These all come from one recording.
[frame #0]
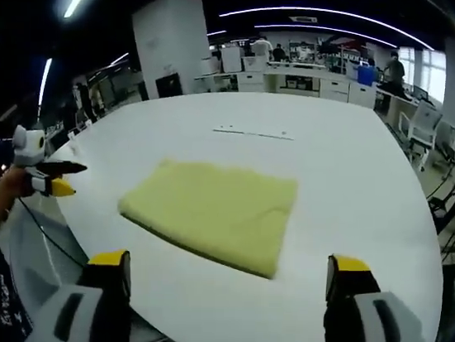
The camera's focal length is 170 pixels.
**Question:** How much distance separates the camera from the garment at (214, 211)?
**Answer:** Approx. 12.9 in

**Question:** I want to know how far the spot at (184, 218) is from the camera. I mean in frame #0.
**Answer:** Approx. 12.7 in

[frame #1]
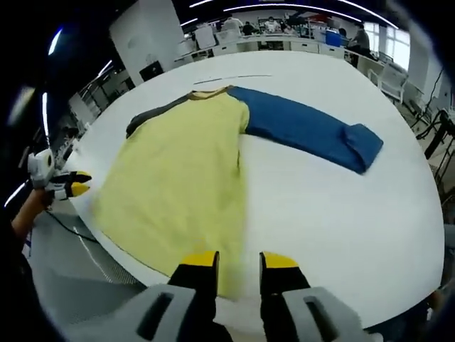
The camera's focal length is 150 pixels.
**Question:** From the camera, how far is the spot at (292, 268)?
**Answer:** Approx. 3.1 in

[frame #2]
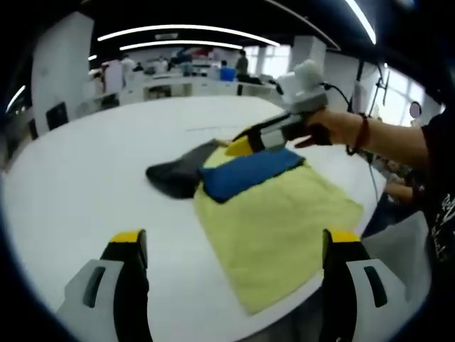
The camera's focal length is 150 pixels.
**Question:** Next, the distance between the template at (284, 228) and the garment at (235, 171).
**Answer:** Approx. 6.7 in

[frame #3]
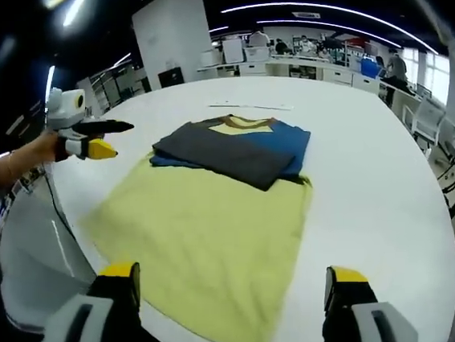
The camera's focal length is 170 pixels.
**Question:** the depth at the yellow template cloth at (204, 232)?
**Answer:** Approx. 7.9 in

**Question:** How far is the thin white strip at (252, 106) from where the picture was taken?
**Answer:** Approx. 20.2 in

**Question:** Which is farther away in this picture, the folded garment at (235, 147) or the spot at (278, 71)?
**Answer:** The spot at (278, 71)

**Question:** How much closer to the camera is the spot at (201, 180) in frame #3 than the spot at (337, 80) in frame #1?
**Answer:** 1.8 in

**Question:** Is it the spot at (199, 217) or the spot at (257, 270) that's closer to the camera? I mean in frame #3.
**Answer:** The spot at (257, 270)

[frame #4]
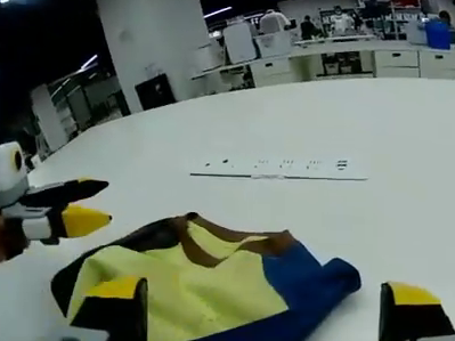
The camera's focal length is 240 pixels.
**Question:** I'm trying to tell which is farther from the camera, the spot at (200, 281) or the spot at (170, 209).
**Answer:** The spot at (170, 209)

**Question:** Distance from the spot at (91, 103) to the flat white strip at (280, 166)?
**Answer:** Approx. 252.5 in

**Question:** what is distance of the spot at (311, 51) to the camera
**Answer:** Approx. 76.6 in

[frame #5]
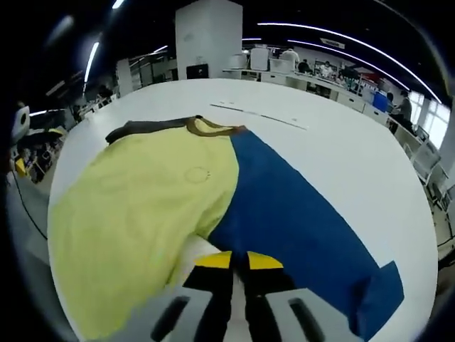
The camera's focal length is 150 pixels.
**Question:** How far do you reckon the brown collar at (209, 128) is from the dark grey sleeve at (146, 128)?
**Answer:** Approx. 6.3 in

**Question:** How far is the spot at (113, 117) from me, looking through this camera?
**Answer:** Approx. 18.9 in

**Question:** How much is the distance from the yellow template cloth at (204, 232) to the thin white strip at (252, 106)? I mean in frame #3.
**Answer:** Approx. 17.2 in

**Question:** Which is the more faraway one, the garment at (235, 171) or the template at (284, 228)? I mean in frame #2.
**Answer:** The garment

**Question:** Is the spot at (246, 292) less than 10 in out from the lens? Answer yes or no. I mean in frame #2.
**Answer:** Yes

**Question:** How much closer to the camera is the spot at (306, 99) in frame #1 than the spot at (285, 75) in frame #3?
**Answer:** 140.1 in

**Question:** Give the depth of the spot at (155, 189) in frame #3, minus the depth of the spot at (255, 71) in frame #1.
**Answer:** -5.7 in

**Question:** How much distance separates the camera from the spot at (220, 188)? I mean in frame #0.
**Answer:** Approx. 14.8 in

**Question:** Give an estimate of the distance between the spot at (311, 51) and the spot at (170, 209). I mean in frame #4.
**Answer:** Approx. 84.2 in

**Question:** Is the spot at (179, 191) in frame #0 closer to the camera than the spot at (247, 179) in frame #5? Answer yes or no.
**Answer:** No

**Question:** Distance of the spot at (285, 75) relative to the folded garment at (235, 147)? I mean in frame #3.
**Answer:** Approx. 180.6 in

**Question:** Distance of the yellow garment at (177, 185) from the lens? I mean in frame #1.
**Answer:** Approx. 8.2 in

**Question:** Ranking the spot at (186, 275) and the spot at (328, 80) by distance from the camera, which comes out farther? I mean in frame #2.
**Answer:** The spot at (328, 80)

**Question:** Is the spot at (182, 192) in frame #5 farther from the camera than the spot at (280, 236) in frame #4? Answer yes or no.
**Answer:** No

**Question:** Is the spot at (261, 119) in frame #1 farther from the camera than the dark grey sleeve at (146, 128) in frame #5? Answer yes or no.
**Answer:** No

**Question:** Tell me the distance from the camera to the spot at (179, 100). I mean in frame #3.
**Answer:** Approx. 31.0 in

